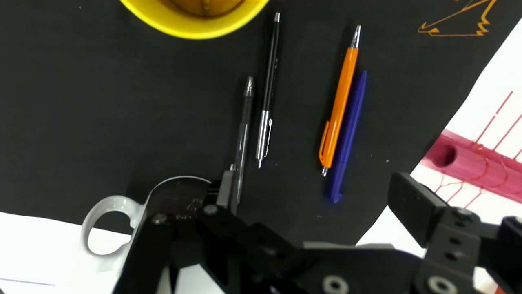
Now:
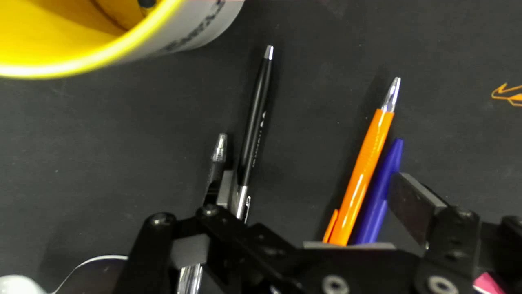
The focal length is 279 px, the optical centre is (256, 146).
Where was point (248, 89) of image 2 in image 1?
[264, 44]
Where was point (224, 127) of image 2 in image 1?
[250, 72]
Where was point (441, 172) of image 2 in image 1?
[392, 87]
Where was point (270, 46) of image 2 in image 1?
[277, 13]
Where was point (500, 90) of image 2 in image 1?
[422, 27]
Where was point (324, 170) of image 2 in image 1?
[318, 94]
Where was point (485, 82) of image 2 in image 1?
[413, 22]
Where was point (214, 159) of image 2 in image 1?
[246, 95]
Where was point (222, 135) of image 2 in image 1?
[250, 77]
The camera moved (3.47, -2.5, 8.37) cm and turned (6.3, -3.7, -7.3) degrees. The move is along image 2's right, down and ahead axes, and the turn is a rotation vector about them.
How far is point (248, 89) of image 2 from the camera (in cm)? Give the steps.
Match in image 1: (264, 44)
Lens distortion: small
Corrected for the turn = (264, 44) rotated by (-6.3, 3.7, 7.3) degrees = (292, 80)
Parallax in x = 292 − 248 = 44 px
Pixels from centre = 292 − 256 = 36 px
Depth = (focal length × move right − pixels from centre × move ahead) / parallax = (279 × 3.47 − 36 × 8.37) / 44 = (968.13 − 301.32) / 44 = 666.81 / 44 = 15.2 cm
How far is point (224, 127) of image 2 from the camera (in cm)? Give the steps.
Match in image 1: (250, 72)
Lens distortion: small
Corrected for the turn = (250, 72) rotated by (-6.3, 3.7, 7.3) degrees = (275, 105)
Parallax in x = 275 − 224 = 51 px
Pixels from centre = 275 − 256 = 19 px
Depth = (focal length × move right − pixels from centre × move ahead) / parallax = (279 × 3.47 − 19 × 8.37) / 51 = (968.13 − 159.03) / 51 = 809.1 / 51 = 15.9 cm
